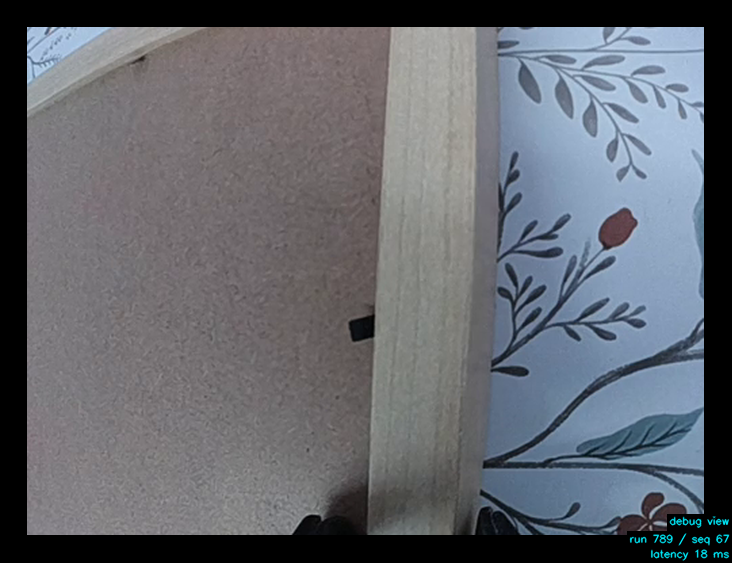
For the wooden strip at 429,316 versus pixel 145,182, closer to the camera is the wooden strip at 429,316.
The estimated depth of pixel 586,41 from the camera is 3.6 inches.
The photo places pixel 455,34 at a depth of 3.3 inches.
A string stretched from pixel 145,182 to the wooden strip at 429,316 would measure 3.8 inches.
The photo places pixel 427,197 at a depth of 3.3 inches.
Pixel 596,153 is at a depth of 3.6 inches.
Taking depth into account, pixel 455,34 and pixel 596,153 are 1.6 inches apart.
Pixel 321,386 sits 4.0 inches from the camera.
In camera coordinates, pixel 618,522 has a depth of 3.3 inches.
